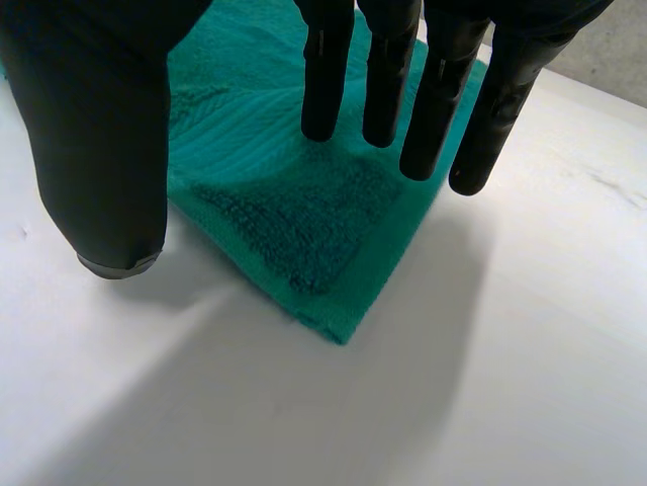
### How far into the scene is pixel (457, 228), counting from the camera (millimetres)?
I'd estimate 171 millimetres.

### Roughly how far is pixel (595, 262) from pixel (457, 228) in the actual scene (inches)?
Looks like 2.7 inches.

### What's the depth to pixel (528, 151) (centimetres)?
It's roughly 26.1 centimetres from the lens.

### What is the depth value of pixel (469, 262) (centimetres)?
15.8 centimetres.

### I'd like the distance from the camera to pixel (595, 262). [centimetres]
Pixel (595, 262) sits about 18.0 centimetres away.

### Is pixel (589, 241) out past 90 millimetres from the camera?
yep

